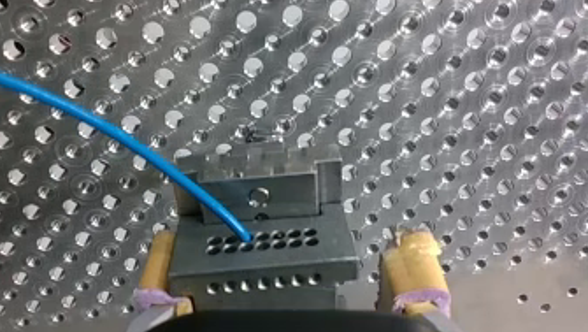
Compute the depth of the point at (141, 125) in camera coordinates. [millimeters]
About 245 millimeters.
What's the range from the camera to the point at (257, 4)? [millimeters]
About 223 millimeters.
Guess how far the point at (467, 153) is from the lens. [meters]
About 0.265 meters.
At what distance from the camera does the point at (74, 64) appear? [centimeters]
About 22.9 centimeters.
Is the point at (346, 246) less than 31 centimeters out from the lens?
Yep.
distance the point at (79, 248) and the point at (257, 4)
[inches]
About 6.1 inches.
